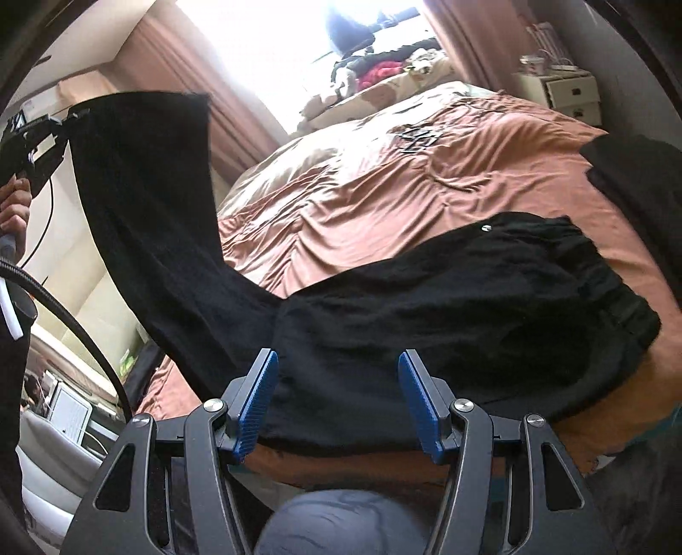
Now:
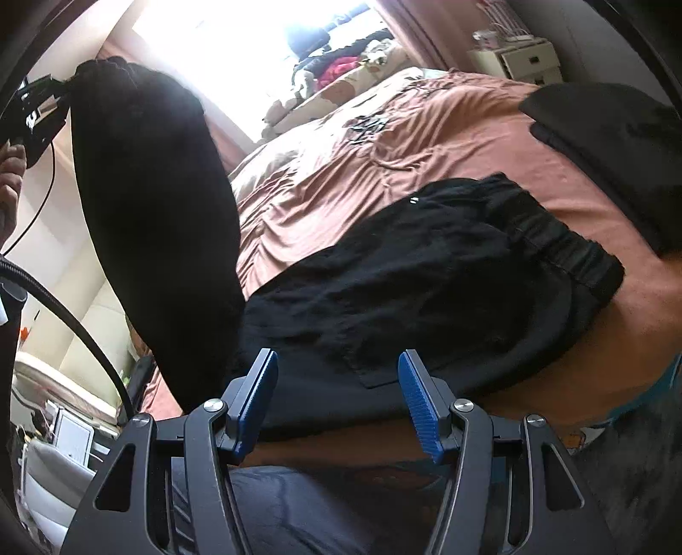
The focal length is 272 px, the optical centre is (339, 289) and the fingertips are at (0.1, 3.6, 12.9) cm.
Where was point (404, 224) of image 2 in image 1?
[476, 251]
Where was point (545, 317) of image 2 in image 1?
[601, 360]
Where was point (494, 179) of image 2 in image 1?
[563, 221]
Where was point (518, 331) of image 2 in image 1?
[580, 369]
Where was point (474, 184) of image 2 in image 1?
[544, 223]
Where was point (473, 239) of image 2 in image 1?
[547, 279]
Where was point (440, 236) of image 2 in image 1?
[518, 271]
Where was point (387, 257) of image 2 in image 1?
[459, 282]
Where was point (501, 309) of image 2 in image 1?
[567, 347]
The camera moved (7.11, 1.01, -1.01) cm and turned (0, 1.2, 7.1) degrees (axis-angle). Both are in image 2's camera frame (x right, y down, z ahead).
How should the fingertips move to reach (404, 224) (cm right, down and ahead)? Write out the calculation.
Same point in image 1: (476, 251)
Lens distortion: too large to triangulate
Estimated depth ≈ 29.5 cm
Right of the camera ≈ 7.4 cm
Down from the camera ≈ -7.3 cm
From the fingertips = (right, down, depth) − fingertips = (7.4, -7.3, 29.5) − (0.1, 3.6, 12.9) = (7.3, -10.9, 16.6) cm
Between the fingers? no
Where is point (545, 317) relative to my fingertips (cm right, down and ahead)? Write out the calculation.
Same point in image 1: (601, 360)
Lens distortion: too large to triangulate
Estimated depth ≈ 15.3 cm
Right of the camera ≈ 14.9 cm
Down from the camera ≈ 2.0 cm
From the fingertips = (right, down, depth) − fingertips = (14.9, 2.0, 15.3) − (0.1, 3.6, 12.9) = (14.8, -1.6, 2.4) cm
Between the fingers? no
